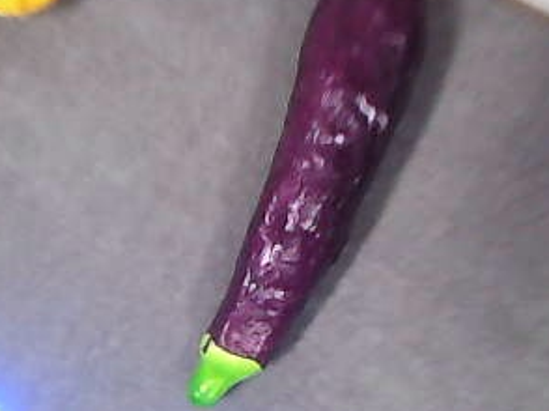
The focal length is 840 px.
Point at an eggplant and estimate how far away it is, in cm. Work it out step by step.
Position in the image: (316, 184)
Endpoints: (267, 174), (359, 204)
Size in pixels = √((359 − 267)² + (204 − 174)²) = 97 px
Actual size ≈ 3.4 cm
Distance = focal length × actual size / size in pixels = 840 × 3.4 / 97 = 29.4 cm
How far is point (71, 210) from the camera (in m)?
0.342
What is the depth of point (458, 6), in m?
0.308
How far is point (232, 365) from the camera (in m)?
0.304
